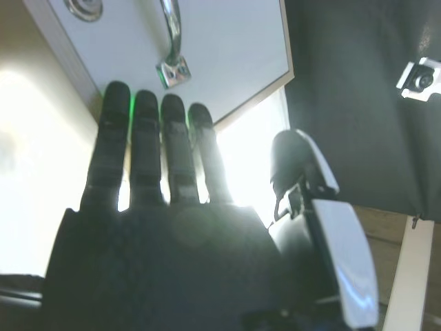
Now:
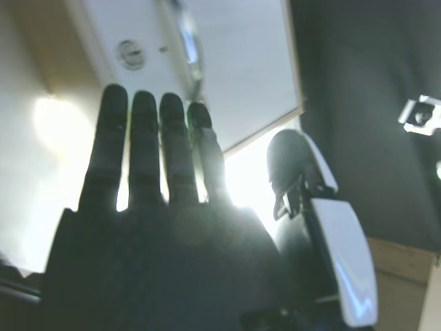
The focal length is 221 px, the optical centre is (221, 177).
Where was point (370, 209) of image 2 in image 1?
[353, 177]
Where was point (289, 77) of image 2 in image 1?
[279, 36]
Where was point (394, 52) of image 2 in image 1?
[383, 12]
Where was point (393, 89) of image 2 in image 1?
[380, 53]
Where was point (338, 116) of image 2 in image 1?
[323, 83]
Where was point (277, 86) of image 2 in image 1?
[267, 47]
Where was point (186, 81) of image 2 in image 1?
[161, 38]
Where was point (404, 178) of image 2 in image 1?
[387, 146]
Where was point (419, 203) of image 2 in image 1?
[401, 170]
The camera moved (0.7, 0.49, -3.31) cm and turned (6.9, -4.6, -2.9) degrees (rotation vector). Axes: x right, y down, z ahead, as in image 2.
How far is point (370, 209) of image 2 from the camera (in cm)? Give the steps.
In image 1: (353, 177)
Lens distortion: small
Corrected for the turn = (353, 177) rotated by (-6.9, 4.6, 2.9) degrees = (379, 212)
Parallax in x = 379 - 370 = 9 px, too small to triangulate
Estimated depth ≈ 91.6 cm
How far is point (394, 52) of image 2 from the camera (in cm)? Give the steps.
In image 1: (383, 12)
Lens distortion: too large to triangulate
Estimated depth ≈ 63.9 cm
